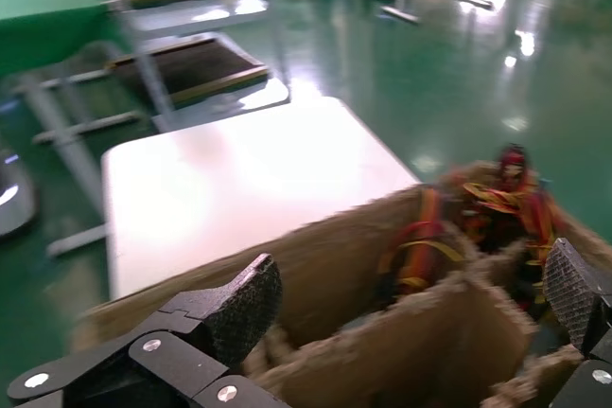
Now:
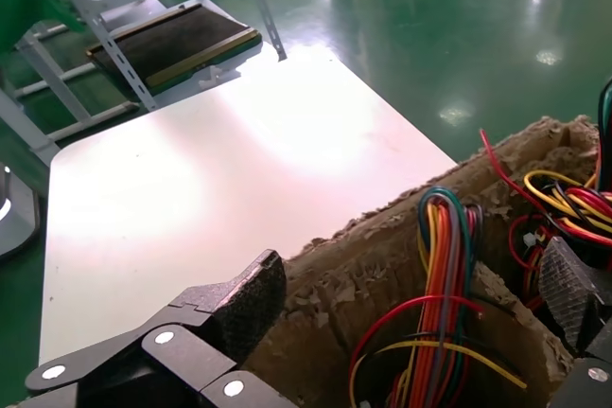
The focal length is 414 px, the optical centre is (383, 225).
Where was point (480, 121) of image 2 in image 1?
[449, 167]
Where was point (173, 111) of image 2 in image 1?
[208, 128]
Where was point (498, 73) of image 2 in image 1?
[468, 131]
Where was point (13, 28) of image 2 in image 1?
[69, 46]
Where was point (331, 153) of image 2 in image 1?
[337, 175]
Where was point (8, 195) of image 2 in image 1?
[13, 183]
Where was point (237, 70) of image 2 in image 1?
[245, 99]
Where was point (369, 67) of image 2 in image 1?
[357, 111]
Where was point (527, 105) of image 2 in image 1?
[490, 161]
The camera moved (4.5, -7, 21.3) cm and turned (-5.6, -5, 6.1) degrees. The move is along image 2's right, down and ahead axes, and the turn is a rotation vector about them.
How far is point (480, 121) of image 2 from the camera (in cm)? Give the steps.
Match in image 1: (449, 167)
Lens distortion: small
Corrected for the turn = (449, 167) rotated by (5.6, 5, -6.1) degrees = (479, 115)
Disparity in y = 115 - 121 = -6 px, too small to triangulate
Depth: about 179.4 cm
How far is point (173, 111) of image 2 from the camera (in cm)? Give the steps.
Match in image 1: (208, 128)
Lens distortion: small
Corrected for the turn = (208, 128) rotated by (5.6, 5, -6.1) degrees = (234, 106)
Disparity in x = 234 - 173 = 61 px
Pixels from centre = 234 - 383 = -149 px
Depth = (focal length * move right - pixels from centre * move ahead) / disparity = (414 * 4.5 - (-149) * 21.3) / 61 = (1863 - (-3173.7)) / 61 = 5036.7 / 61 = 82.6 cm
